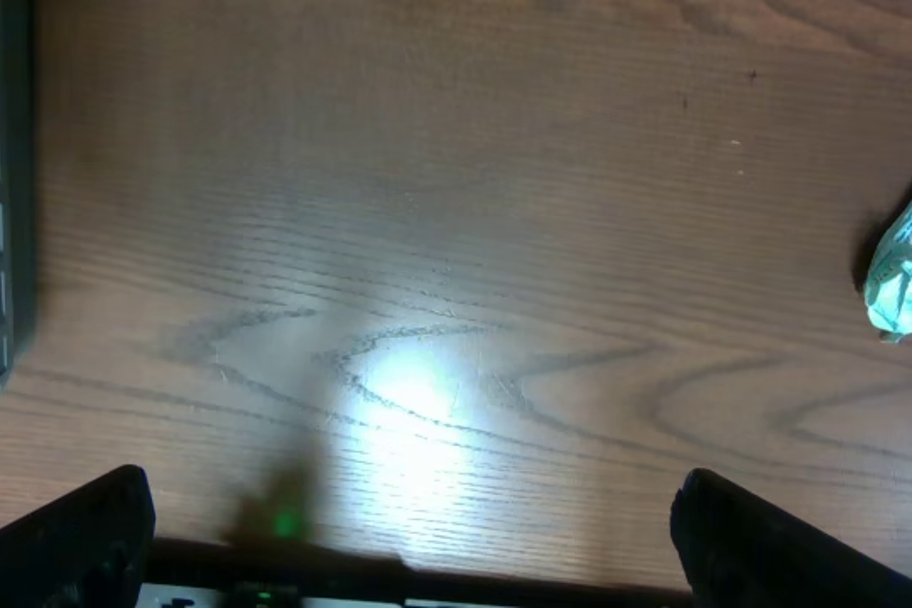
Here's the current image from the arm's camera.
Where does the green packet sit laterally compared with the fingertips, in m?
right 0.275 m

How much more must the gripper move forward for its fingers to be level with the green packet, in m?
0.206 m

